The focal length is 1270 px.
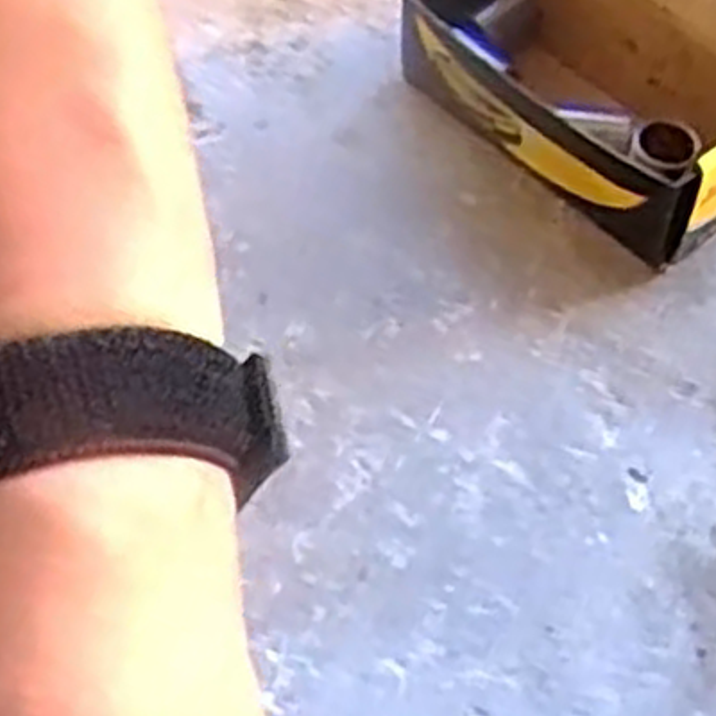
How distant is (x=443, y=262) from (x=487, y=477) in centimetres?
11.1

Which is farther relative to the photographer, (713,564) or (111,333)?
(713,564)

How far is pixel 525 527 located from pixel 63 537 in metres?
0.335

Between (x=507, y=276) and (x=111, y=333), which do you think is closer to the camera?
(x=111, y=333)

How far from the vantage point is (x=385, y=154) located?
0.611 m

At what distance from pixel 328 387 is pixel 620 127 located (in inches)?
6.86

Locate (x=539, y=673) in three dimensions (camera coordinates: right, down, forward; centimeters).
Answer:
(6.7, 11.5, 47.0)

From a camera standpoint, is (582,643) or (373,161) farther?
(373,161)

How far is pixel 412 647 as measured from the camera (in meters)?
0.477

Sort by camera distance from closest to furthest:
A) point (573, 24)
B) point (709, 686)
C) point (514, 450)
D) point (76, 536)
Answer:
point (76, 536) < point (709, 686) < point (514, 450) < point (573, 24)

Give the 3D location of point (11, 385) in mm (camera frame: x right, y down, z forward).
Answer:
(-52, 4, 194)

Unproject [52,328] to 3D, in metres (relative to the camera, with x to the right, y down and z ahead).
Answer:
(-0.047, -0.005, 0.200)

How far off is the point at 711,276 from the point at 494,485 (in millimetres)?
145

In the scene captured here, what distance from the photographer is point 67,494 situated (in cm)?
18.8

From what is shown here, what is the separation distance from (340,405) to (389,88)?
0.180m

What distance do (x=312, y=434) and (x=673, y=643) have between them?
6.45 inches

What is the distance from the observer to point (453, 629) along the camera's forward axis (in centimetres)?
48.0

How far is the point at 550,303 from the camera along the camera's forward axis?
1.827 ft

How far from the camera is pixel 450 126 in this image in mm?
611

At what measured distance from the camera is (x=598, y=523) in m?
0.499

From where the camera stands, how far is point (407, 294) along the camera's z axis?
56.1 cm

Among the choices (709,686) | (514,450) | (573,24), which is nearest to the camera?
(709,686)

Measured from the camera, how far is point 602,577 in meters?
0.486
